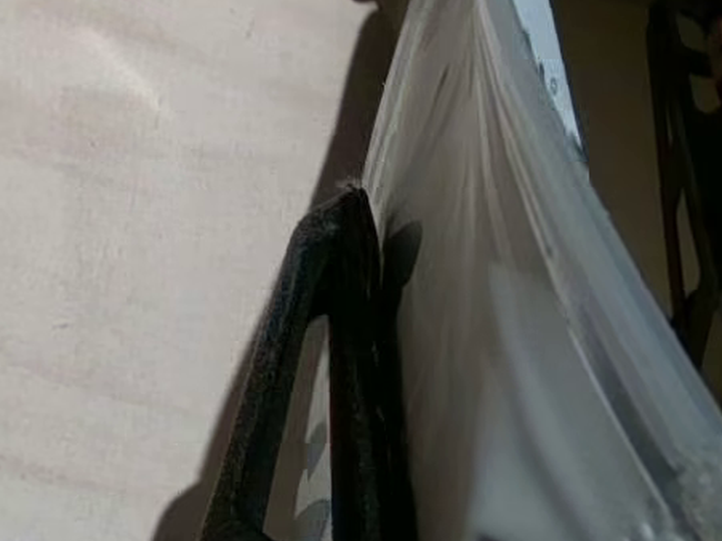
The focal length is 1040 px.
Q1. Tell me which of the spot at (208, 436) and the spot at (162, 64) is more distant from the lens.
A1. spot at (162, 64)

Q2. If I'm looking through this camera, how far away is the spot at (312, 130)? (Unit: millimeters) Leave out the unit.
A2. 246

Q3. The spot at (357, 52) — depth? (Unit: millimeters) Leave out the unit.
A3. 267

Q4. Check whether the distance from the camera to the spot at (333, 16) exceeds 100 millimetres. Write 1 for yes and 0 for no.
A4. 1

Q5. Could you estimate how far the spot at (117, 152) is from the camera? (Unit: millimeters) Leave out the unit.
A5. 222

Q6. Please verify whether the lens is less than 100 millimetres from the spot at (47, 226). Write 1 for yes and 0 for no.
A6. 0

